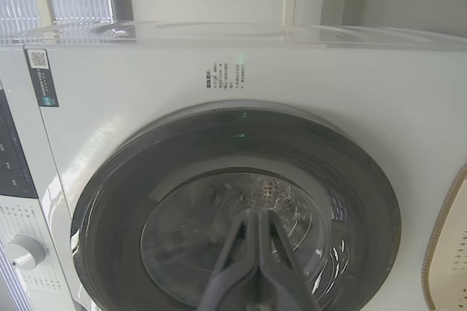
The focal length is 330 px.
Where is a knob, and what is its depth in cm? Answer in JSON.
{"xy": [23, 252], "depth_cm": 49.6}
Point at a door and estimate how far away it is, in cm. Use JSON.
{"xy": [370, 220], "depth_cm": 47.5}
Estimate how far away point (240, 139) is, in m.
0.400
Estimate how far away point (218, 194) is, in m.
0.507
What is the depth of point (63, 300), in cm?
56.9
